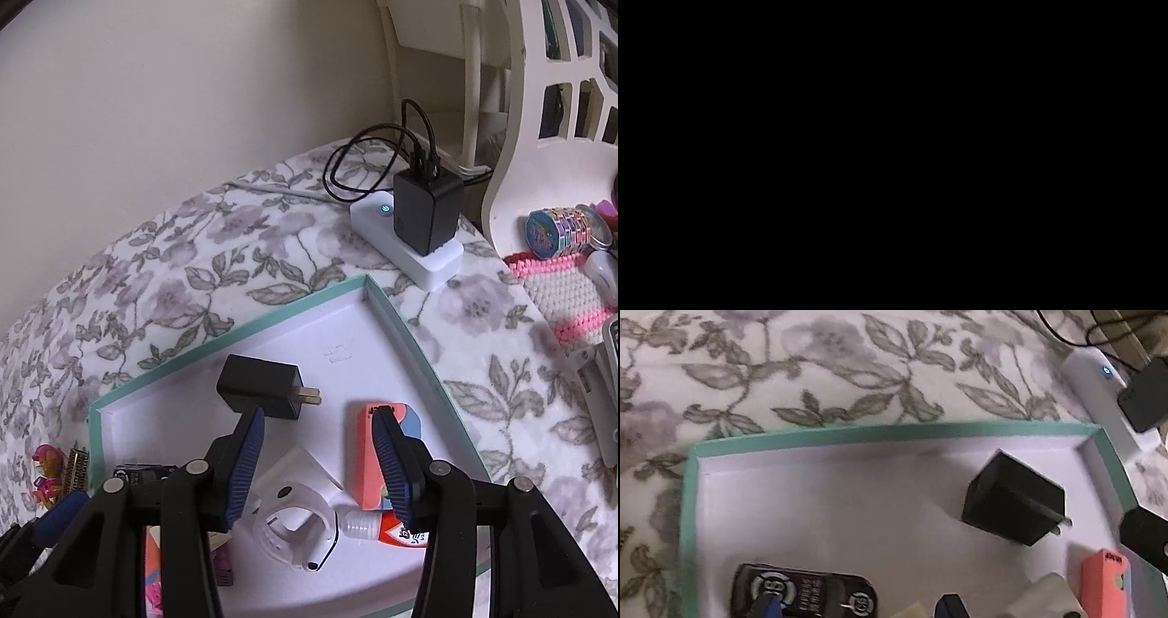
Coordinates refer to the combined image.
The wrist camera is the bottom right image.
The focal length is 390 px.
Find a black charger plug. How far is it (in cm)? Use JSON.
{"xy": [1016, 507], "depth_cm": 19.9}
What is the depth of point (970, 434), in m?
0.234
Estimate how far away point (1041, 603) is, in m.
0.184
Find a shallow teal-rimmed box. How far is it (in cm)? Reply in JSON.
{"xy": [686, 526], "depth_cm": 17.4}
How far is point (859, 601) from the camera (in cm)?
18.1
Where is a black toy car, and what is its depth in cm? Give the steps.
Position in the image: (803, 596)
Endpoints: (730, 594), (878, 612)
Span in pixels = √((878 - 730)² + (612 - 594)²) = 149 px
Actual span ≈ 7.0 cm
Distance from the camera = focal length · actual span / span in pixels = 390 · 7.0 / 149 = 18.3 cm
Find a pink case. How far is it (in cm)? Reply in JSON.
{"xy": [1108, 596], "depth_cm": 19.9}
